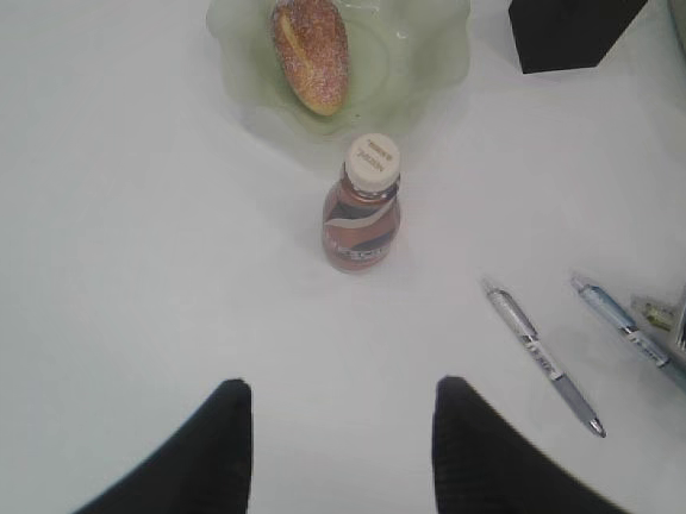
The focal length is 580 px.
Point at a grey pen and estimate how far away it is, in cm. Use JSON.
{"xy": [543, 358], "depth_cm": 47.2}
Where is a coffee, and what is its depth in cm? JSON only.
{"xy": [365, 208], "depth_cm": 37.1}
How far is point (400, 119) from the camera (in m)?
0.519
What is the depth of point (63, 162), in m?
0.505
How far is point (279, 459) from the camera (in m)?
0.447
